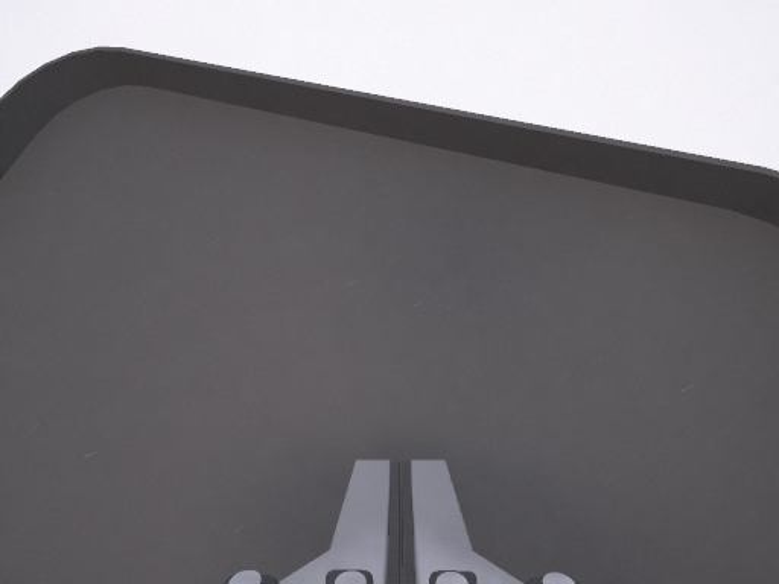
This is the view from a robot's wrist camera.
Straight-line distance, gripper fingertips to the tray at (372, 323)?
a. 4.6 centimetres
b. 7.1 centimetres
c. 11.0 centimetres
a
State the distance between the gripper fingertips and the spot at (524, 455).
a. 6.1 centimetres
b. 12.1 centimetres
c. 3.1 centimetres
c
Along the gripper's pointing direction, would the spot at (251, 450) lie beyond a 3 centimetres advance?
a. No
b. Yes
a
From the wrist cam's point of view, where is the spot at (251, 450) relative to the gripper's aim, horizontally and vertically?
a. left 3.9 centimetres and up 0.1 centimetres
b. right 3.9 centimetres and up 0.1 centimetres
a
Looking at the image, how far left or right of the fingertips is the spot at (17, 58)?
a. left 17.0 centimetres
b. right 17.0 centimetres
a
